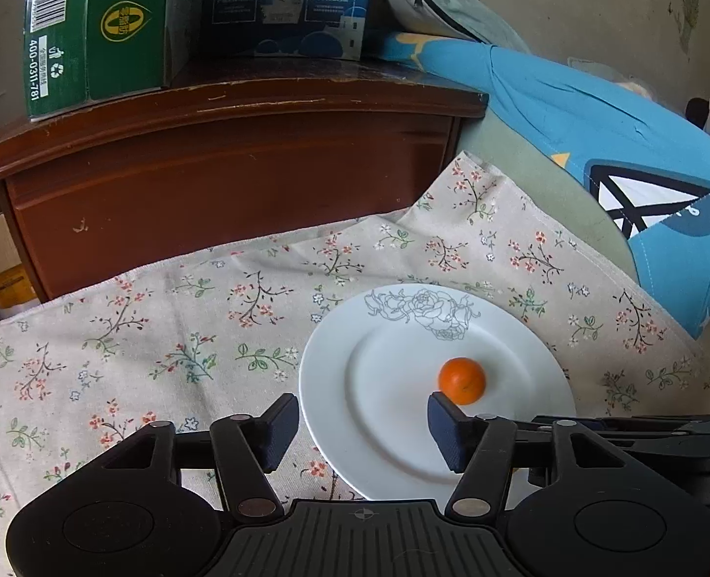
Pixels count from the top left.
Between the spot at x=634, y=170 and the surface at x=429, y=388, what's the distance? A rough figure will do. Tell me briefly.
Around 237 mm, point to point.
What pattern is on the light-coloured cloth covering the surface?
Small flowers and leafy sprigs
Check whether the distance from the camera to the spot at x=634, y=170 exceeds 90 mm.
yep
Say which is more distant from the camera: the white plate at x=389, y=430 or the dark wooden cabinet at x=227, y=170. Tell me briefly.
That would be the dark wooden cabinet.
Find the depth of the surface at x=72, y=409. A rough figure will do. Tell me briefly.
About 192 mm.
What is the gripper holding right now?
Nothing, its jaws look empty
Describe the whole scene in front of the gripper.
A white plate with a small round orange fruit on it sits on a floral cloth, with the black gripper in the foreground. Behind it is a reddish-brown wooden piece of furniture with a green box and a dark blue box on top. Bright blue fabric with printed shapes is on the right.
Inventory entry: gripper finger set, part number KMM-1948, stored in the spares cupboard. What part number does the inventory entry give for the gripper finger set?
The part number is KMM-1948.
